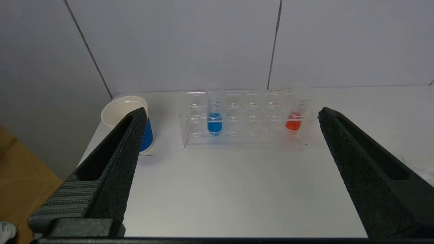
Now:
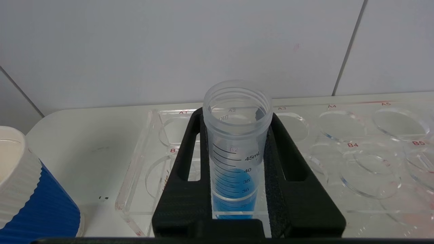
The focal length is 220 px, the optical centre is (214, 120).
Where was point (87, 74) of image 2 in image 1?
[143, 74]
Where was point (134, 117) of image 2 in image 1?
[165, 97]
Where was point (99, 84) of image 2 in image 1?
[148, 79]
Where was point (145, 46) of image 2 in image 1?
[175, 62]
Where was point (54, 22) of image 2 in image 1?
[133, 50]
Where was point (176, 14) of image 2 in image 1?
[191, 49]
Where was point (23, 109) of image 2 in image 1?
[100, 92]
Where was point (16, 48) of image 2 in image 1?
[110, 61]
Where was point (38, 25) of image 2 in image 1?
[125, 51]
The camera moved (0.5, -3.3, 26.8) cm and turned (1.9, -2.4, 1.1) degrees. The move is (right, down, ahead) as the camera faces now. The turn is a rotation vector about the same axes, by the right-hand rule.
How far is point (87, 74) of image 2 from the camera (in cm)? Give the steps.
Match in image 1: (143, 74)
Lens distortion: small
With the camera's turn undone = (143, 74) rotated by (-1.9, 2.4, -1.1) degrees = (153, 83)
Disparity in x = 153 − 87 = 66 px
Pixels from centre = 153 − 214 = -61 px
Depth = (focal length × move right − pixels from centre × move ahead) ÷ disparity = (220 × 0.5 − (-61) × 26.8) ÷ 66 = (110 − (-1634.8)) ÷ 66 = 1744.8 ÷ 66 = 26.4 cm
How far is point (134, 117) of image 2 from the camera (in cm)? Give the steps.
Match in image 1: (165, 97)
Lens distortion: small
With the camera's turn undone = (165, 97) rotated by (-1.9, 2.4, -1.1) degrees = (174, 105)
Disparity in x = 174 − 134 = 40 px
Pixels from centre = 174 − 214 = -40 px
Depth = (focal length × move right − pixels from centre × move ahead) ÷ disparity = (220 × 0.5 − (-40) × 26.8) ÷ 40 = (110 − (-1072)) ÷ 40 = 1182 ÷ 40 = 29.6 cm
